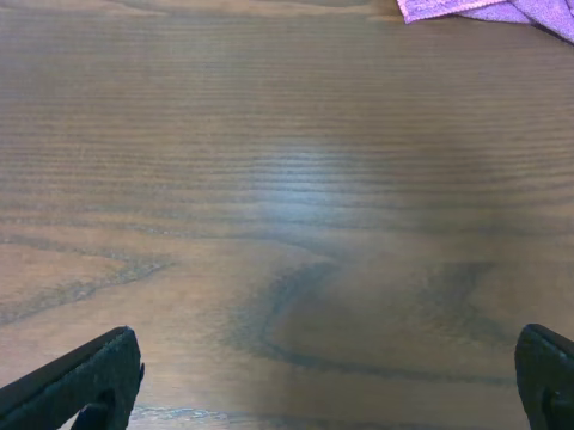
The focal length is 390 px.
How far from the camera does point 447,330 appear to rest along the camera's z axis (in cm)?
17.2

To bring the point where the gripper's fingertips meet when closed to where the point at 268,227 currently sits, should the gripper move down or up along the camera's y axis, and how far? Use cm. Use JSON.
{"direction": "up", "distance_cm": 2.8}

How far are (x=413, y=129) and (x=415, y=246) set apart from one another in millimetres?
74

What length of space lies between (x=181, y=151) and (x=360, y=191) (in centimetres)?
10.1

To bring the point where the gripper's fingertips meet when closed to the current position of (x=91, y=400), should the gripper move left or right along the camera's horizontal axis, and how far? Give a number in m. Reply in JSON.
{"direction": "left", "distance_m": 0.049}

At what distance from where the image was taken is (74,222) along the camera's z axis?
0.666 feet

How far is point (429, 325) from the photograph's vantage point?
0.569 ft

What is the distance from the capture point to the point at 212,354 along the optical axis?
0.567 feet

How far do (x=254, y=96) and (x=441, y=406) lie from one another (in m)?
0.192

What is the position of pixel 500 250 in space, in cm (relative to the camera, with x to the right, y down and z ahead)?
(10.9, 1.8, 18.8)

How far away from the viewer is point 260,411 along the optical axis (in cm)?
16.2

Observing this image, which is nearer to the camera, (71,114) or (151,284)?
(151,284)

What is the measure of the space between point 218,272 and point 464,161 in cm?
14.7

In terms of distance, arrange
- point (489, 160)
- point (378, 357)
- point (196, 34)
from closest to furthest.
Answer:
point (378, 357) → point (489, 160) → point (196, 34)

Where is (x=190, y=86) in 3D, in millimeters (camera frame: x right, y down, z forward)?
(-58, -78, 240)

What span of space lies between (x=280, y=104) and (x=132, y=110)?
86 mm

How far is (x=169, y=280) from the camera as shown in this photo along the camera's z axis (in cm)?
18.8

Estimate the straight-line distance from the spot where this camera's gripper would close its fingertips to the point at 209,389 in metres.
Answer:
0.091

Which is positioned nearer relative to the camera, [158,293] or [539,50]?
[158,293]

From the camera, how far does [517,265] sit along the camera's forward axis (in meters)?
0.184

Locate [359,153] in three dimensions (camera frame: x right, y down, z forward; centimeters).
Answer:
(4.1, -3.5, 21.6)

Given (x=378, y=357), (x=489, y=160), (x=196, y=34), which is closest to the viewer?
(x=378, y=357)

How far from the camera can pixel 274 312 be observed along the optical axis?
17.9 cm

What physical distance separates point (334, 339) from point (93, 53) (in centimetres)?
22.8

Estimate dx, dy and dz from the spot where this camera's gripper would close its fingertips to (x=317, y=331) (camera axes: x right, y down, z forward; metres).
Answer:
(0.006, 0.018, 0.080)

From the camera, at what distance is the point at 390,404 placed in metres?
0.160

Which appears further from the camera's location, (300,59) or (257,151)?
(300,59)
